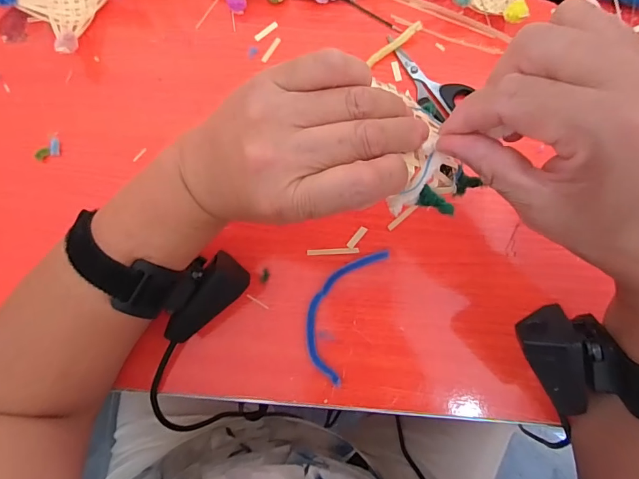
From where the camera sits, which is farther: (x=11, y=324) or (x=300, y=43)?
(x=300, y=43)

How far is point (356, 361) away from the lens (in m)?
0.322

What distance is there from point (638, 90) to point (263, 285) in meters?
0.261

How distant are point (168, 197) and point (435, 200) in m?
0.147

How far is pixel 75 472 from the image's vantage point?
26.4 centimetres

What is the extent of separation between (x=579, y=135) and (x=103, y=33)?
0.392 meters

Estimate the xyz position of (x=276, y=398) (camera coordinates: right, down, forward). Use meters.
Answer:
(-0.033, 0.123, 0.323)

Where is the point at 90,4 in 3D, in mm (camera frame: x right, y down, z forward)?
(-208, -213, 378)

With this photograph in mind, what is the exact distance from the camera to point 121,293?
9.74 inches

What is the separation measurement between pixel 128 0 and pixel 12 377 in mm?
328

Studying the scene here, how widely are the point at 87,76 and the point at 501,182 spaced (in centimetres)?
36.2

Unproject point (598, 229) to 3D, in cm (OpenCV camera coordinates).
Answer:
(11.7, -0.4, 17.6)

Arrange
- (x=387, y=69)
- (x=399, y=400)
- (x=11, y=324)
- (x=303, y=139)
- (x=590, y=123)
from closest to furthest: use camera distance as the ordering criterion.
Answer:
(x=590, y=123) → (x=303, y=139) → (x=11, y=324) → (x=399, y=400) → (x=387, y=69)

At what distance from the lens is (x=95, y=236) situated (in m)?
0.244

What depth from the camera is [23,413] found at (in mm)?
240

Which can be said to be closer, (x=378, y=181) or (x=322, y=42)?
(x=378, y=181)

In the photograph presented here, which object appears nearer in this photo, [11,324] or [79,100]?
[11,324]

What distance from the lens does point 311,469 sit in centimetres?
30.3

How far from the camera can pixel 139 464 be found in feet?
1.623

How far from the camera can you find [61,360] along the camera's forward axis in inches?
9.69

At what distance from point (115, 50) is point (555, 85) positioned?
36.4 cm

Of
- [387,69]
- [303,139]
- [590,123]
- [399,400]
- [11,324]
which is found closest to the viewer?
[590,123]

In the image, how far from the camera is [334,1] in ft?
1.200
